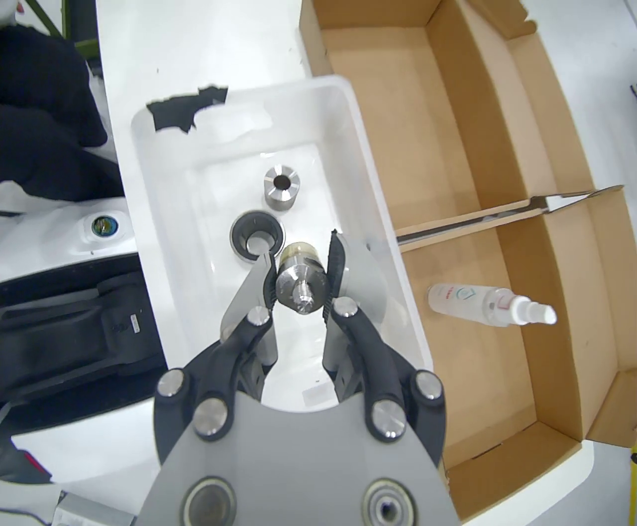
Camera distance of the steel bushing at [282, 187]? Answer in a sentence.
The photo places the steel bushing at [282, 187] at a depth of 25.0 cm.
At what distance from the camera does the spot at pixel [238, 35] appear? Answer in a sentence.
The distance from the camera to the spot at pixel [238, 35] comes out to 30.8 cm.
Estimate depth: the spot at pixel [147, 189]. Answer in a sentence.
The distance between the lens and the spot at pixel [147, 189] is 19.0 cm.
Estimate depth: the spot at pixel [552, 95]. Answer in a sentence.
In this image, the depth of the spot at pixel [552, 95] is roughly 37.1 cm.
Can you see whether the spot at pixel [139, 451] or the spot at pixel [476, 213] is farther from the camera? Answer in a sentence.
Comparing how far the spot at pixel [139, 451] and the spot at pixel [476, 213] are from the camera, the farther is the spot at pixel [139, 451].
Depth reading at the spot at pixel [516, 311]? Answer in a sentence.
The camera sees the spot at pixel [516, 311] at a depth of 20.2 cm.
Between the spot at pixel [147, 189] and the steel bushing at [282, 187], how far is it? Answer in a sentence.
Taking depth into account, the steel bushing at [282, 187] and the spot at pixel [147, 189] are 12.0 cm apart.
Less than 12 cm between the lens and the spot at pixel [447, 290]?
No
